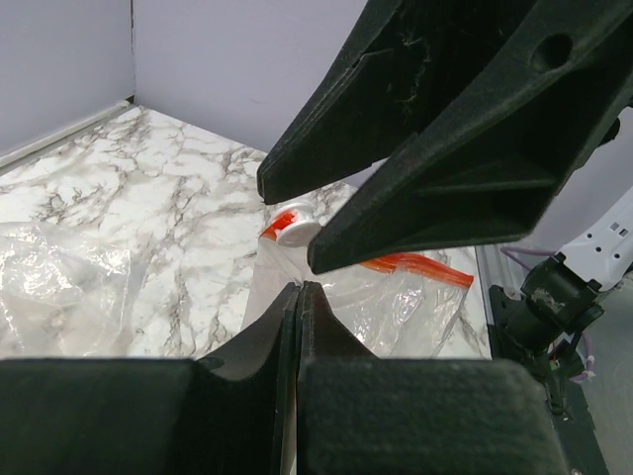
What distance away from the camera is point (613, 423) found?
19.25 inches

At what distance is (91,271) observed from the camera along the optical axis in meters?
0.440

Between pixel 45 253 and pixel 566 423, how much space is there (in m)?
0.651

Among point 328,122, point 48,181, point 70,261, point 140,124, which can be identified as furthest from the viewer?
point 140,124

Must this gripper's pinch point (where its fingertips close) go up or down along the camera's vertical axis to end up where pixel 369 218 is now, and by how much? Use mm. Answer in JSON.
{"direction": "up", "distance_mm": 25}

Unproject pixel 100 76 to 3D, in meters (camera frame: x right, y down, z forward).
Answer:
(-0.394, -0.297, 0.687)

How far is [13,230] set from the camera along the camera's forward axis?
1.476 feet

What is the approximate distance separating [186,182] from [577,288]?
0.565 m

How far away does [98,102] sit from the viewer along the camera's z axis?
2.325ft

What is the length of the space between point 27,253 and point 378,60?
0.472 meters

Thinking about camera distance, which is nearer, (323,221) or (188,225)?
(188,225)

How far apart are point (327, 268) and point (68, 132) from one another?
0.685 meters

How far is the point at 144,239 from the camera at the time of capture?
1.640ft

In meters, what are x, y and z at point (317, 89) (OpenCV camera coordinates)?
(-0.001, -0.051, 0.129)

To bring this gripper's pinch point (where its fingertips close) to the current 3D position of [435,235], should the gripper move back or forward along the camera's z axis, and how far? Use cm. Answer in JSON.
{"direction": "back", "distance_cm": 2.3}

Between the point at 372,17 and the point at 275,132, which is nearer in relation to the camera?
the point at 372,17

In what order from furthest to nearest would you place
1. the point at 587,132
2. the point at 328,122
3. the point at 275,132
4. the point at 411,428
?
1. the point at 275,132
2. the point at 328,122
3. the point at 587,132
4. the point at 411,428

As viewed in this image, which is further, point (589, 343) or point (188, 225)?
point (589, 343)

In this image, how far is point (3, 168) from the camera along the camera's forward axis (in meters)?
0.521

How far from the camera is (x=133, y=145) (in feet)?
2.137

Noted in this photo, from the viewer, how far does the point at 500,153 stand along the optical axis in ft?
0.381

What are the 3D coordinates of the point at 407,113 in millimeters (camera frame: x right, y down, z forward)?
(33, -49, 147)

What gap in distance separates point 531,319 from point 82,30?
0.802m

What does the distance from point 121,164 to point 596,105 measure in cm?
63.8

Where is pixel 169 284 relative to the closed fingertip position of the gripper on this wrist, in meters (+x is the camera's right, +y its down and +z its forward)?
(-0.171, 0.031, 0.309)

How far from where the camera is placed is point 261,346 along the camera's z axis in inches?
3.31

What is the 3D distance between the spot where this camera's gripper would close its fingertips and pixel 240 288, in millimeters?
351
